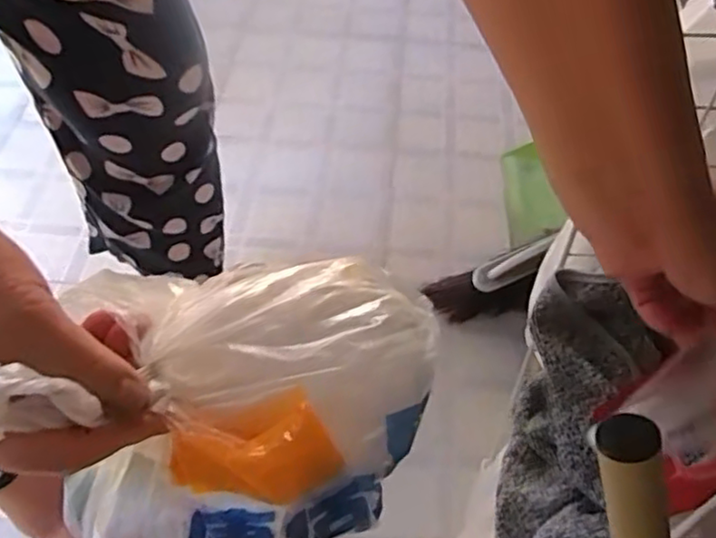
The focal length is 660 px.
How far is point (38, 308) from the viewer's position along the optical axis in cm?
24.3

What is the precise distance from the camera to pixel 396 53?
121.8cm

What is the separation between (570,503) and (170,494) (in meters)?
0.246

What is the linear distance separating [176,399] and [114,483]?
0.167 ft

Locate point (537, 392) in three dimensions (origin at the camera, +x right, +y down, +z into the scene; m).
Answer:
(0.124, 0.085, 0.448)

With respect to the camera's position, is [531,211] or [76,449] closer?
[76,449]

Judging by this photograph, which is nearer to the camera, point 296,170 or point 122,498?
point 122,498

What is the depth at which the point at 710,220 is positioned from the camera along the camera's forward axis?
28.1cm

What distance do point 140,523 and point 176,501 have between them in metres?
0.020

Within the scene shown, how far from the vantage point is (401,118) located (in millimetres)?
1121

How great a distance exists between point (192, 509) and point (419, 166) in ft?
2.723

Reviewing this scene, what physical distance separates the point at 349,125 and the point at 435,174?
0.188m

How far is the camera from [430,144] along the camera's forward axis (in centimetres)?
108.4

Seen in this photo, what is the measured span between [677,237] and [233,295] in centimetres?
20.4

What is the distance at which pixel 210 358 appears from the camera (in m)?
0.302

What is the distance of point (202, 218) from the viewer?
65.6 centimetres

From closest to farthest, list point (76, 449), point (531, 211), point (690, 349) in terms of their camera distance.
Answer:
point (76, 449)
point (690, 349)
point (531, 211)

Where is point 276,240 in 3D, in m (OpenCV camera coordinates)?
(-0.121, -0.043, 1.015)

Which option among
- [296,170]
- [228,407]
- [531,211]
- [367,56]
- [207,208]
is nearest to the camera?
[228,407]

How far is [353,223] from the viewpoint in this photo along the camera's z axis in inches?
39.75

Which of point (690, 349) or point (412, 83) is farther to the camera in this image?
point (412, 83)

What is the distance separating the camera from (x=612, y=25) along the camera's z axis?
0.231 metres

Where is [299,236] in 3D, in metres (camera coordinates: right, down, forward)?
(-0.087, -0.050, 1.016)
